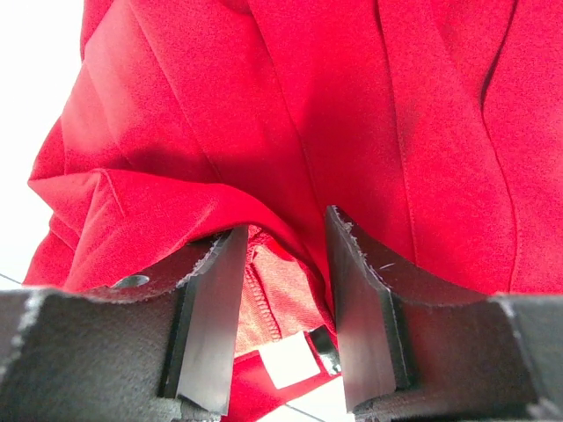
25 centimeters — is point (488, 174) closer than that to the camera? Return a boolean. true
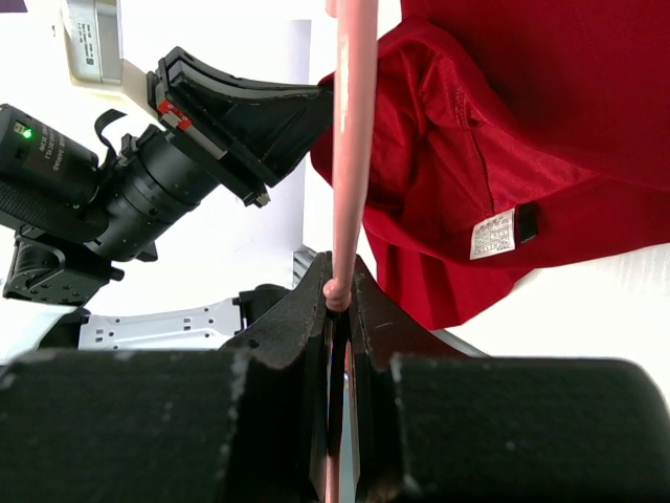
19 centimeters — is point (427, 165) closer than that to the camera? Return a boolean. false
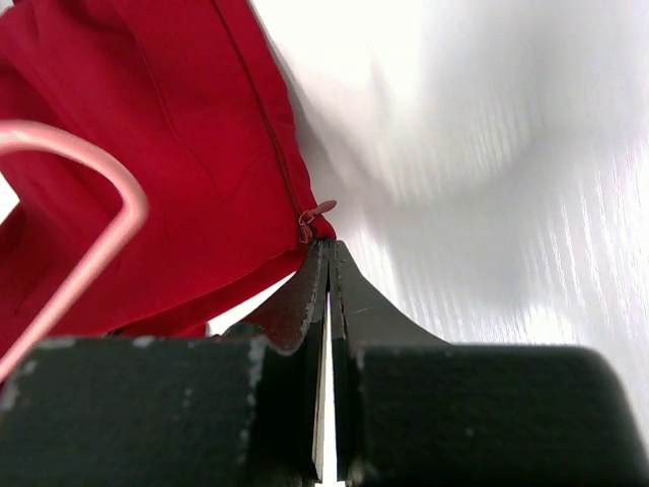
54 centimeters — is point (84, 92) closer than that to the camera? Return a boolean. true
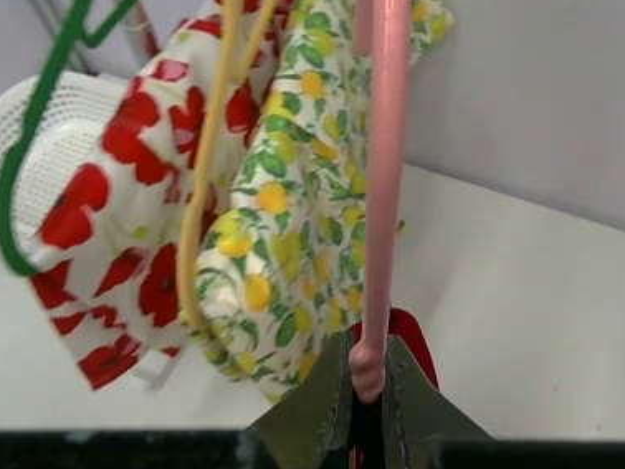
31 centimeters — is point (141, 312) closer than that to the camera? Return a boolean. false
